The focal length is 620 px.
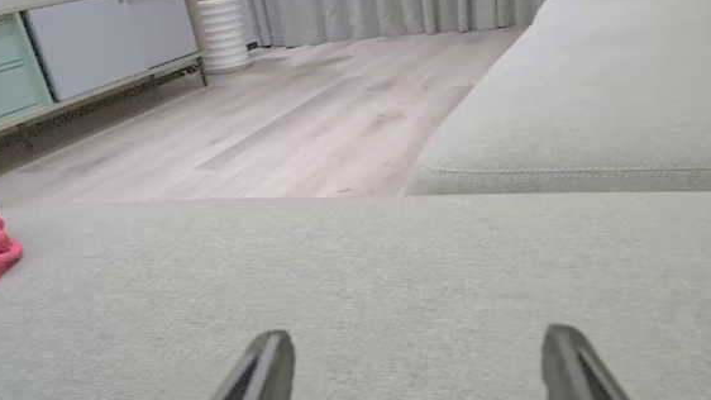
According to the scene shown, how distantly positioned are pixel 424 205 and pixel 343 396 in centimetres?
22.7

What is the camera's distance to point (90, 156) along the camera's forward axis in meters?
2.315

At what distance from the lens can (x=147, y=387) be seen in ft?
0.936

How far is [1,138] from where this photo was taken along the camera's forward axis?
2.633 metres

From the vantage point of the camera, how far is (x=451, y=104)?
2245mm

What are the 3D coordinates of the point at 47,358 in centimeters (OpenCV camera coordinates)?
(-15.9, 8.2, 32.6)

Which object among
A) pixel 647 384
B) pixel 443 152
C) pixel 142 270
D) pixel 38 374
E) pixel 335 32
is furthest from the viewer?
pixel 335 32

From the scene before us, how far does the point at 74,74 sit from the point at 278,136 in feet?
2.914

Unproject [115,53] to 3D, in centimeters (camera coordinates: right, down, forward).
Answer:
(-95.8, -57.5, 271.0)

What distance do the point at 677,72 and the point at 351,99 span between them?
1.886 metres

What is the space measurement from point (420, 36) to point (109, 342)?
3.654 metres

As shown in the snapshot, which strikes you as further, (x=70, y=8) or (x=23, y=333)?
(x=70, y=8)

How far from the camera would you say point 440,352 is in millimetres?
266

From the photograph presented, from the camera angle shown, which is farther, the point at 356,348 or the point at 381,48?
the point at 381,48

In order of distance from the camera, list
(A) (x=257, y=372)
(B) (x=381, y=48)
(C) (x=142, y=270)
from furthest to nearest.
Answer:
(B) (x=381, y=48)
(C) (x=142, y=270)
(A) (x=257, y=372)

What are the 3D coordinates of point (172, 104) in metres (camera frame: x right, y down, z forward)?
(-0.813, -0.415, 2.970)

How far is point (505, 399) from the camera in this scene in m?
0.234

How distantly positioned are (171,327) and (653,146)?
0.468 metres

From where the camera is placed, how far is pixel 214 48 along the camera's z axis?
3469 millimetres

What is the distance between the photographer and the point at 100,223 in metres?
0.519

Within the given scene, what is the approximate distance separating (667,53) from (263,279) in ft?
2.193

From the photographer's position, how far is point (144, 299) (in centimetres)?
36.5

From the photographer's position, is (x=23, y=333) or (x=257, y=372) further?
(x=23, y=333)
